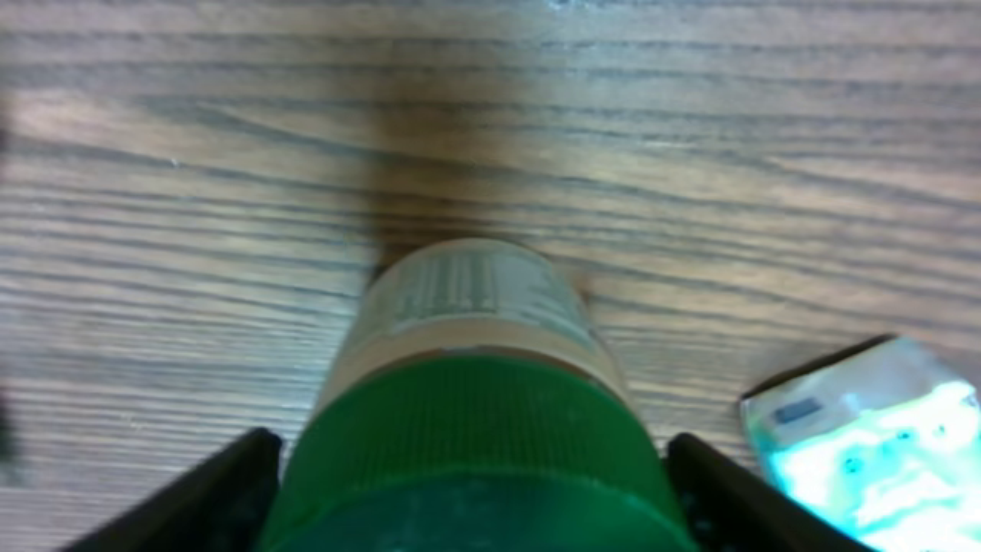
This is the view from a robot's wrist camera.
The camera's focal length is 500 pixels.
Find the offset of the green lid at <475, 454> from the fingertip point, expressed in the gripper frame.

Estimate: 0.1 centimeters left, 2.5 centimeters up and 2.5 centimeters back.

